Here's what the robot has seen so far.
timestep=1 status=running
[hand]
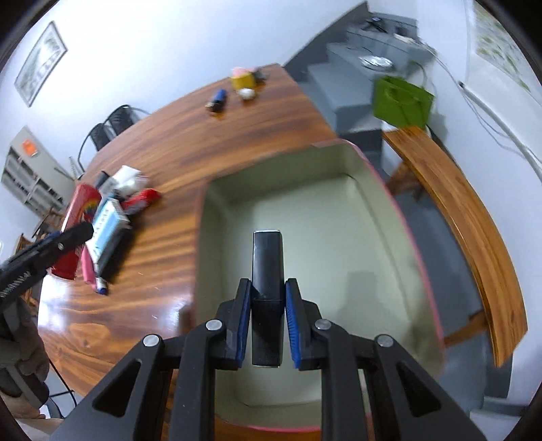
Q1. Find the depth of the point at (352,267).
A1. roughly 193 millimetres

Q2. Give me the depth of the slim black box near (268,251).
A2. roughly 119 millimetres

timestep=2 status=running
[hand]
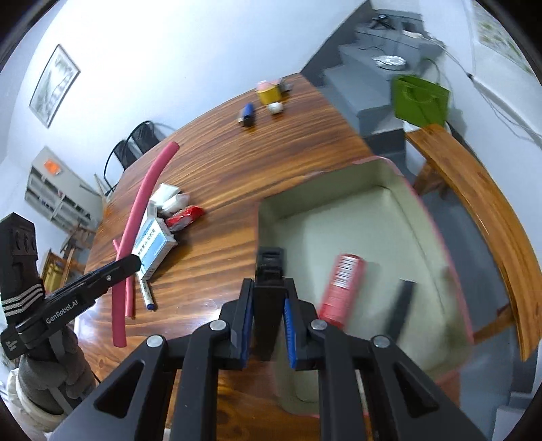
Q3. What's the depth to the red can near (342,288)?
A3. roughly 187 millimetres

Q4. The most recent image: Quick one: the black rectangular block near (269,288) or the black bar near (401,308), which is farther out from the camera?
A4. the black bar

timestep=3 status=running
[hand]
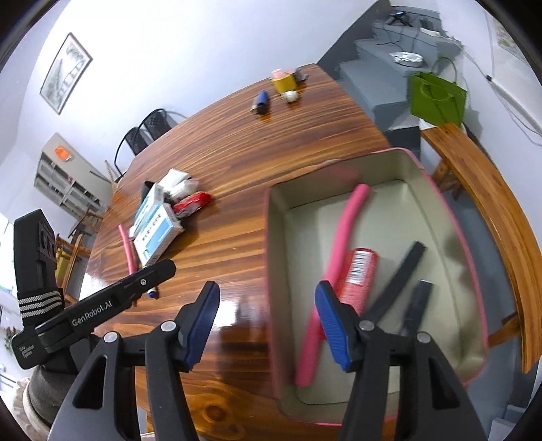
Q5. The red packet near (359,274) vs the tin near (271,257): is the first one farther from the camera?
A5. no

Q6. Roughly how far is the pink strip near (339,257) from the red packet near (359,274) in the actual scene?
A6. roughly 35 millimetres

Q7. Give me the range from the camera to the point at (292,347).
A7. roughly 190 millimetres

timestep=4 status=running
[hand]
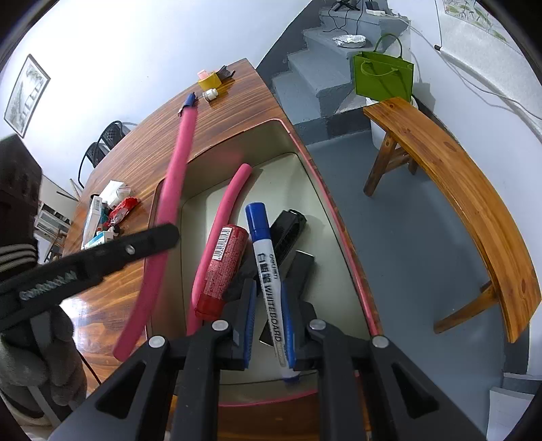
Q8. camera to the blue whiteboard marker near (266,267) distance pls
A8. roughly 146 millimetres

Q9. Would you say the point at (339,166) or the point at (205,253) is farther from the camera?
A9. the point at (339,166)

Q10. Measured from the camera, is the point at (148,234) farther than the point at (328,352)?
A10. yes

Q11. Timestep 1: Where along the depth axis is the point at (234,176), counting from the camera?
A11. roughly 230 millimetres

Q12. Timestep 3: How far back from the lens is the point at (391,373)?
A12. roughly 136 millimetres

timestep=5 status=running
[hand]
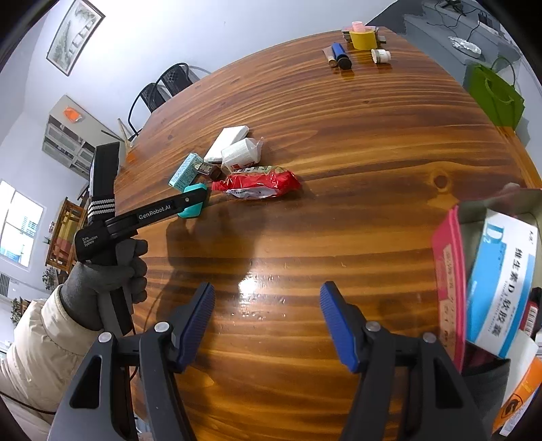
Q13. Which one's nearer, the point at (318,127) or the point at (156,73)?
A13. the point at (318,127)

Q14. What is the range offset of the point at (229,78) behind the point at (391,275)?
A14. roughly 316 millimetres

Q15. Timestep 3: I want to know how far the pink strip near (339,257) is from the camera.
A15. roughly 204 millimetres

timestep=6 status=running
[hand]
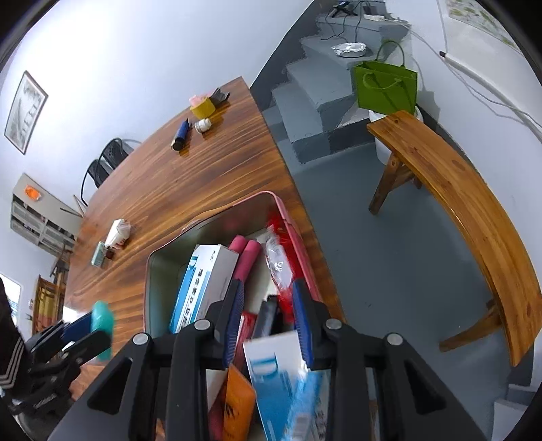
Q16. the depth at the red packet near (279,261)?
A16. roughly 171 millimetres

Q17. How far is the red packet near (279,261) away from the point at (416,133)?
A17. roughly 751 millimetres

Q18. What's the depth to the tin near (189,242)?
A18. roughly 232 millimetres

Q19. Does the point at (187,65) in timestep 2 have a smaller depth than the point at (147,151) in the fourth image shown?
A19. no

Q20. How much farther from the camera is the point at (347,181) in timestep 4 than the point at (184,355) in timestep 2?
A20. 1015 millimetres

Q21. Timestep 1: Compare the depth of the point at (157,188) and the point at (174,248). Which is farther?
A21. the point at (157,188)

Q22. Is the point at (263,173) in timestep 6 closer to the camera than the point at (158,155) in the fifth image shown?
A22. yes

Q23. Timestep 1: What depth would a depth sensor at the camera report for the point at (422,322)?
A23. roughly 122 millimetres

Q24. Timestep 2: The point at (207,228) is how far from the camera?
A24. roughly 363 millimetres

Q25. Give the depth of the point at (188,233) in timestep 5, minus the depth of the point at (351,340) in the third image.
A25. 210 millimetres

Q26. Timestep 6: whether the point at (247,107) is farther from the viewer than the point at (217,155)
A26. yes

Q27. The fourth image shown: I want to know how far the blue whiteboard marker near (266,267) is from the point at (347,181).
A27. roughly 1080 millimetres

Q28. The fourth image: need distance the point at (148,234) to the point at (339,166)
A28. roughly 1206 millimetres

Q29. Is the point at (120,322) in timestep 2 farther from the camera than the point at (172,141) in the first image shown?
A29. no

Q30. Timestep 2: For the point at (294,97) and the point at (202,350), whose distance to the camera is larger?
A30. the point at (294,97)

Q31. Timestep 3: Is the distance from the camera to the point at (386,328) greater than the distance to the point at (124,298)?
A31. yes

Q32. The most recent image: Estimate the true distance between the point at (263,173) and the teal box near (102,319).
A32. roughly 267 millimetres

